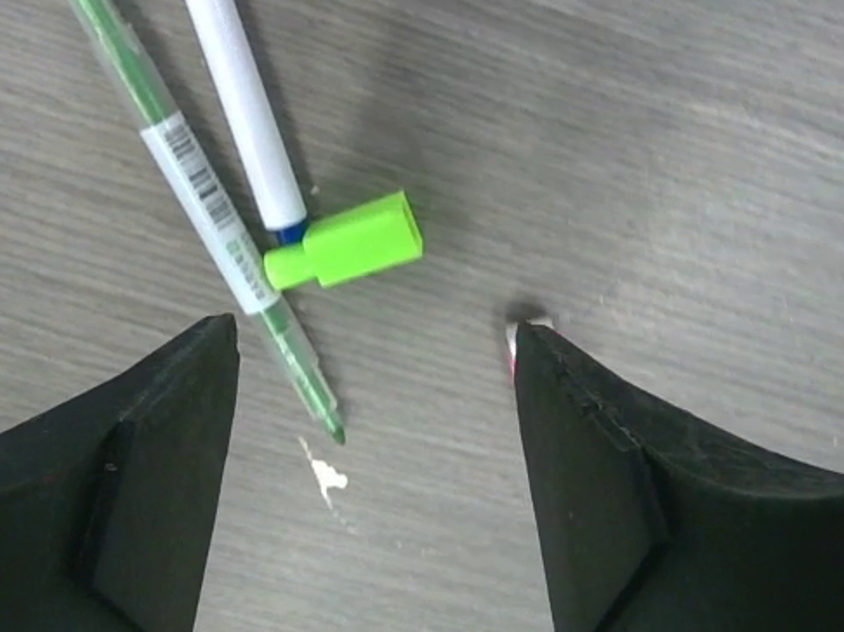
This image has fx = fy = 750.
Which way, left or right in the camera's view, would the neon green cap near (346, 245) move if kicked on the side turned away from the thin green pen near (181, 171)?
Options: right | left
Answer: left
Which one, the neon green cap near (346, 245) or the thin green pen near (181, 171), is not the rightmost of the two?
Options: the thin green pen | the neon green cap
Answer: the thin green pen
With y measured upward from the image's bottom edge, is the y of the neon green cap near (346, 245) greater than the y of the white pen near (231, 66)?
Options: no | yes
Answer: no
